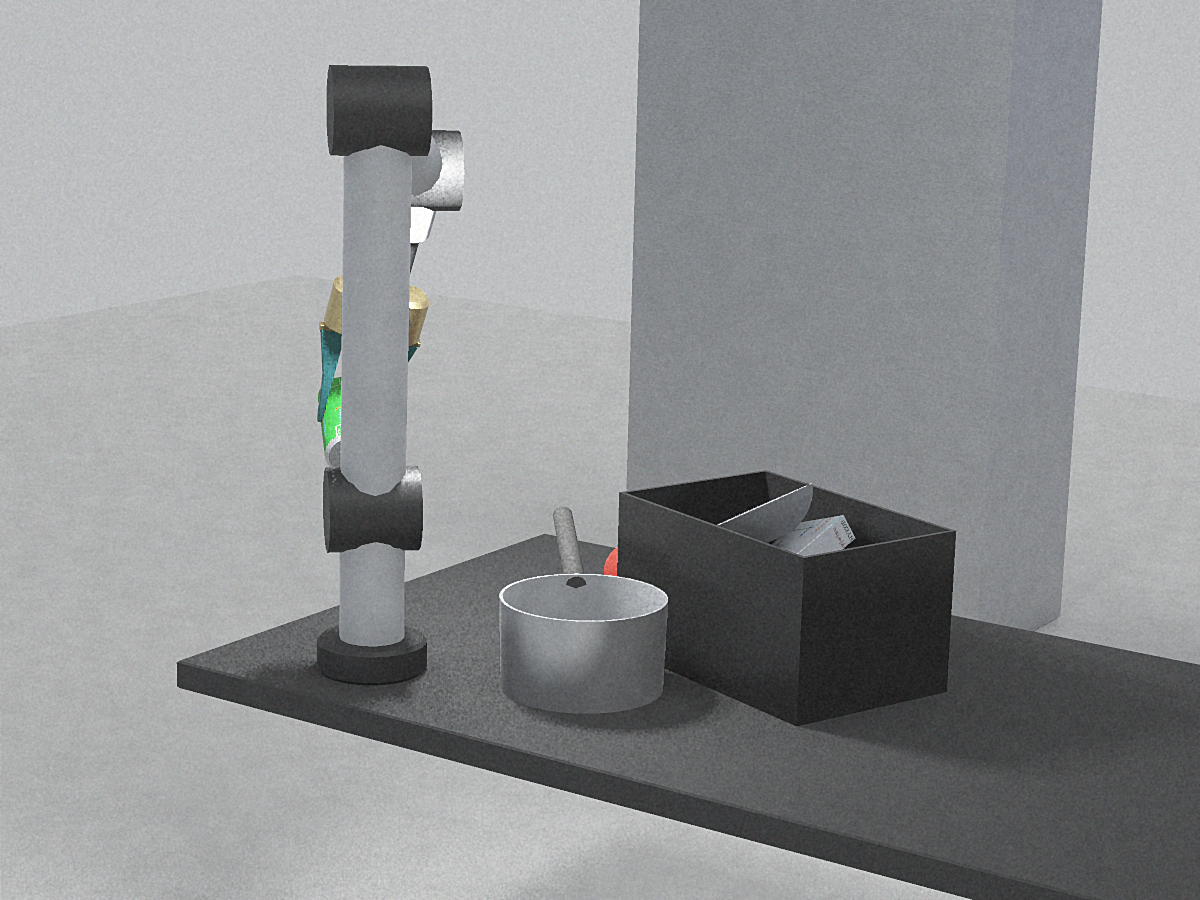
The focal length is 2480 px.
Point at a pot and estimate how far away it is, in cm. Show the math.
Pixel: (581, 649)
Endpoints: (499, 605), (666, 615)
Span in the image = √((666 − 499)² + (615 − 605)²) = 167 px
Actual span ≈ 16.5 cm
Depth = focal length × actual span / span in the image = 2480 × 16.5 / 167 = 245.0 cm
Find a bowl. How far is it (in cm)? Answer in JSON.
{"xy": [773, 516], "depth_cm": 250.7}
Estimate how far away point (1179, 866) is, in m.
2.087
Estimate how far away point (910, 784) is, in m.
2.262
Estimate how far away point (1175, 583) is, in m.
5.198
